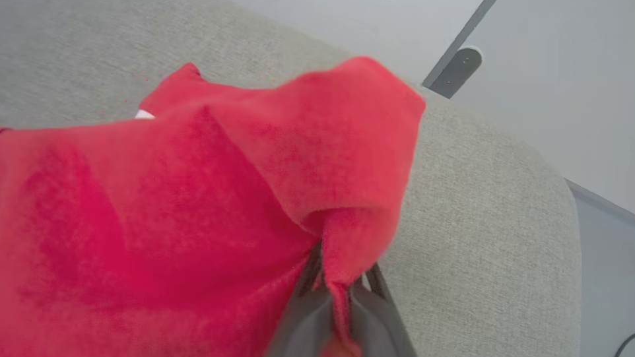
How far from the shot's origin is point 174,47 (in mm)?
258

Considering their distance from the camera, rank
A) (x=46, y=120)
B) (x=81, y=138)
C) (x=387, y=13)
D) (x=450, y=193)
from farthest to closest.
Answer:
(x=387, y=13)
(x=450, y=193)
(x=46, y=120)
(x=81, y=138)

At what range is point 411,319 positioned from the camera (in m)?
0.22

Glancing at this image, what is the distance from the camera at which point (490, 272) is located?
0.25 m

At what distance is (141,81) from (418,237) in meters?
0.23

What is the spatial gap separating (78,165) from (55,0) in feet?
0.58

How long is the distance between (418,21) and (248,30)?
0.892 feet

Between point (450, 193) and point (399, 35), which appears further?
point (399, 35)

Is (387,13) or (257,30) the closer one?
(257,30)

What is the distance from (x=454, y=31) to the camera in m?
0.45

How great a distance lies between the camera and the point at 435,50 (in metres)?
0.49

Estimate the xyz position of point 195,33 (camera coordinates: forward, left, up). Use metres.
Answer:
(0.270, 0.097, 0.116)

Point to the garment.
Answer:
(133,232)

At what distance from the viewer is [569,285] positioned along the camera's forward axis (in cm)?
27.0

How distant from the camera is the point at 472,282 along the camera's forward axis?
0.25 meters

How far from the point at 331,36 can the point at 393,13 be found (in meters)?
0.10

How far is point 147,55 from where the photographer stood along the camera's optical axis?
248mm

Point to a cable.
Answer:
(617,355)

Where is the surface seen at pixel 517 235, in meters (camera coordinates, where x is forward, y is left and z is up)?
(0.276, -0.177, -0.051)
